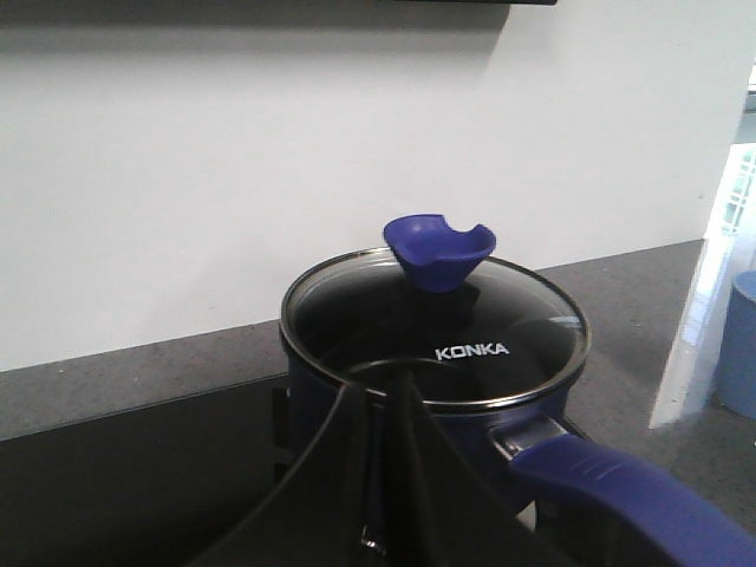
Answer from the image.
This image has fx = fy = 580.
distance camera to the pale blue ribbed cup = 48.5 cm
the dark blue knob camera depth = 28.4 cm
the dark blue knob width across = 5.0 cm
